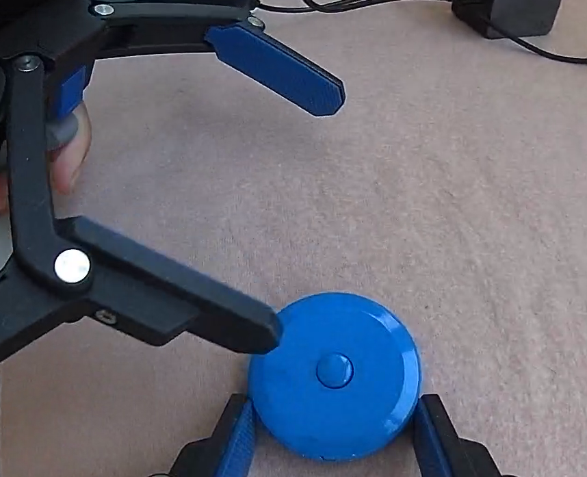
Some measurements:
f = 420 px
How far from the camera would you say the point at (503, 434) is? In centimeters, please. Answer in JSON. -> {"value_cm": 10.4}
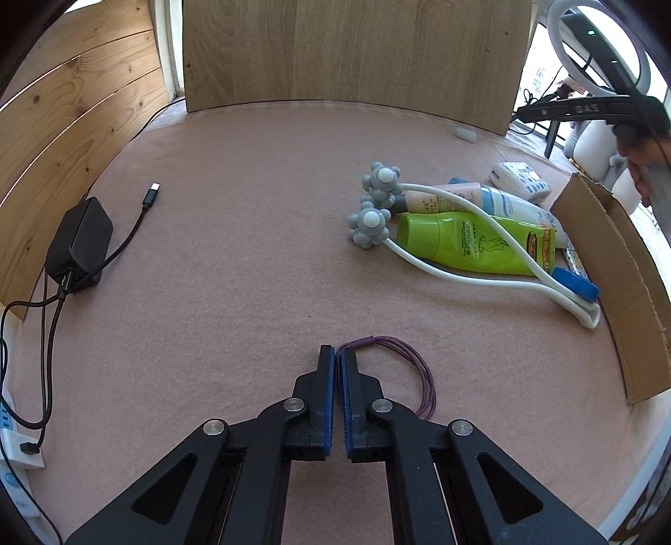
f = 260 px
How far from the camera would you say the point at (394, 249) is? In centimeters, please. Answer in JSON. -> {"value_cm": 15.9}
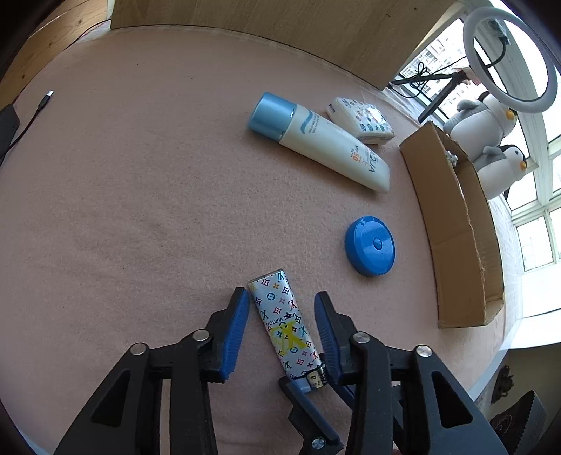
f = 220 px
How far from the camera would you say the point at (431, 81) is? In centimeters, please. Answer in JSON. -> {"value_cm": 35.9}
